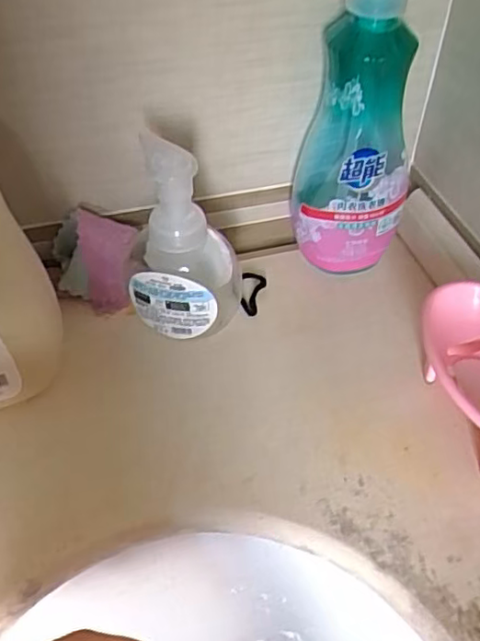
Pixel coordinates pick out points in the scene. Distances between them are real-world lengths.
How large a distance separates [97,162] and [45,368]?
173 millimetres

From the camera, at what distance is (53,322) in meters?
0.450

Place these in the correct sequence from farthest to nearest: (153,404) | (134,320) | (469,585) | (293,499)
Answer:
(134,320)
(153,404)
(293,499)
(469,585)

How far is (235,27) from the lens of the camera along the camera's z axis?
17.92 inches

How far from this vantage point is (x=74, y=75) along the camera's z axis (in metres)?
0.450

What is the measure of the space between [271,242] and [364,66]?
0.734 feet

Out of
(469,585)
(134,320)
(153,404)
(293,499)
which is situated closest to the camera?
(469,585)

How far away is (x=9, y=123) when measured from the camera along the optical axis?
18.41 inches

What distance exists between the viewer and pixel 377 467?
1.468ft

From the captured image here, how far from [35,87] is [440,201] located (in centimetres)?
36.5

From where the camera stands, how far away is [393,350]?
0.526 meters

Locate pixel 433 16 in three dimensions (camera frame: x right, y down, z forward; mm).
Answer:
(158, -248, 493)

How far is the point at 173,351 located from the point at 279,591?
0.199 meters

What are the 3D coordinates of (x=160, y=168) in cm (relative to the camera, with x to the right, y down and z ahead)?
(-5.3, -10.1, 41.1)

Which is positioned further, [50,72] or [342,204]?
[342,204]

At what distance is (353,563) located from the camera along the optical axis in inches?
16.08

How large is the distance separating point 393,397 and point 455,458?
0.214 feet

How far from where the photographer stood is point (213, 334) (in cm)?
52.4

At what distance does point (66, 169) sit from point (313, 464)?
303 mm

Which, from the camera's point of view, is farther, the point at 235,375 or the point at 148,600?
the point at 235,375

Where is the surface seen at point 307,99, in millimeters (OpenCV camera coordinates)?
(56, -183, 509)

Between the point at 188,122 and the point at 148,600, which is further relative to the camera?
the point at 188,122

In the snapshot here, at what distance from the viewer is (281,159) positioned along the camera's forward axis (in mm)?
547
